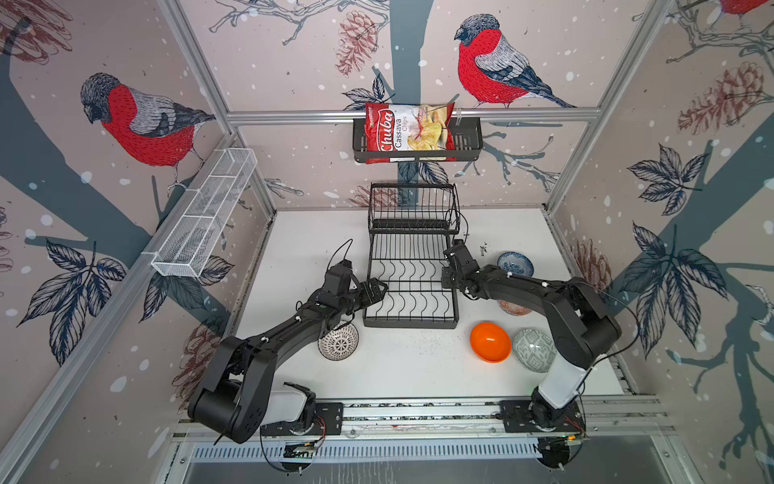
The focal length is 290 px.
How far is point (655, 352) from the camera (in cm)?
77.6
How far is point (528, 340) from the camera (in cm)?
86.1
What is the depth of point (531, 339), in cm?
86.0
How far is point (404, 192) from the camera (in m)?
1.23
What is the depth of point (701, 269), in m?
0.65
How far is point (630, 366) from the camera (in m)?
0.87
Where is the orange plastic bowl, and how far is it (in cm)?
(489, 342), 86.3 cm
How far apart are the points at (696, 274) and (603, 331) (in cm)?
38.1
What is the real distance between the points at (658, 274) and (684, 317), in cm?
11.3
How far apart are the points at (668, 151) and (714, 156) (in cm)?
10.9
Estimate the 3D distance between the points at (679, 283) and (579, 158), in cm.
54.1
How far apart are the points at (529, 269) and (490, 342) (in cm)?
29.6
